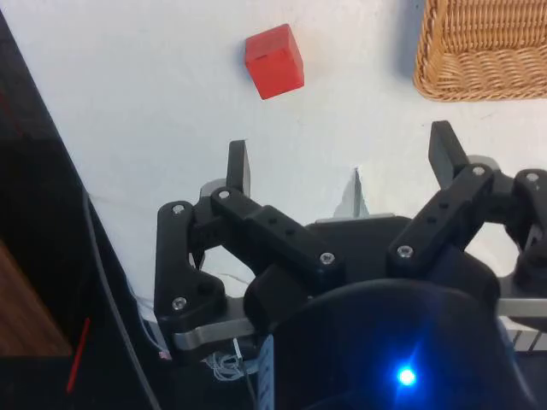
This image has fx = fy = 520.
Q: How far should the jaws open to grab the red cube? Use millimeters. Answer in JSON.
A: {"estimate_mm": 58}
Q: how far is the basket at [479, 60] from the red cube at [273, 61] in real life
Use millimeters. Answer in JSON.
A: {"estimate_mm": 219}
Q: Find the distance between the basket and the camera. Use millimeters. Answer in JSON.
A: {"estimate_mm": 554}
